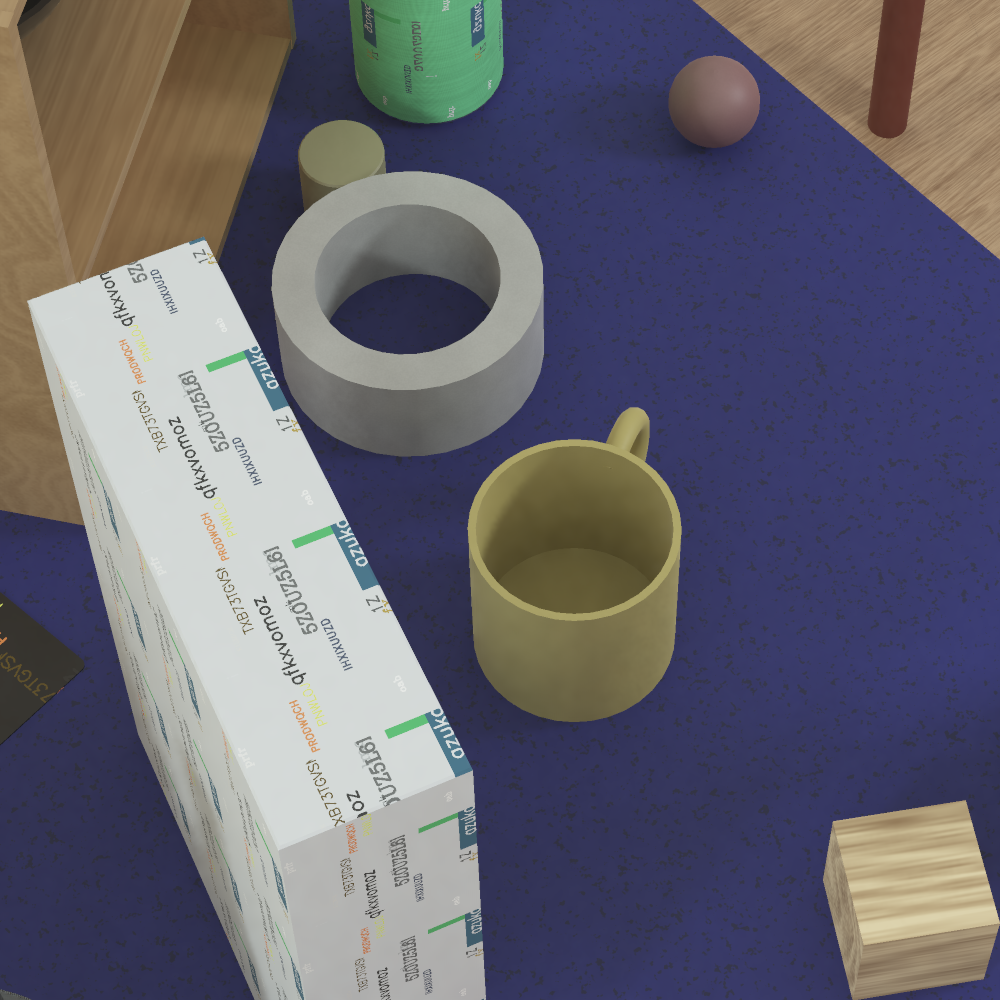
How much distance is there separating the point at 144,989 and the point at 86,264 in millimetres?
268

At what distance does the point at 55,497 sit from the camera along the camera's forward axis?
47.37 inches

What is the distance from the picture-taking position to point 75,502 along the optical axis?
47.36 inches

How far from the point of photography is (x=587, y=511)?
117.8 centimetres

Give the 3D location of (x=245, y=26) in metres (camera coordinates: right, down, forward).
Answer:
(-0.114, -0.212, 1.345)

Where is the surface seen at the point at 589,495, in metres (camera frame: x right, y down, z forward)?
(0.035, -0.002, 1.168)

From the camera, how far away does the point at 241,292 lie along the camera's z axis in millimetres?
1279

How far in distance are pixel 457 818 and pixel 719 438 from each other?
410mm

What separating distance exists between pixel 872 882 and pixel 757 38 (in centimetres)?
120.5

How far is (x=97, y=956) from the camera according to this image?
3.660 ft

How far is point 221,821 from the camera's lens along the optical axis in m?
0.958

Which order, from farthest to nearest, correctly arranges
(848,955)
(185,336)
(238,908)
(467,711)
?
1. (467,711)
2. (848,955)
3. (238,908)
4. (185,336)

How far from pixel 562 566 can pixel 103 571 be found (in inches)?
9.09

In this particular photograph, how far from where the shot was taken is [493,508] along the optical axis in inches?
45.14

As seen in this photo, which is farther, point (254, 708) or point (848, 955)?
point (848, 955)

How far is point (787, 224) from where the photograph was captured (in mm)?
1293

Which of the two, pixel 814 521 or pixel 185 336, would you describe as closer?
pixel 185 336
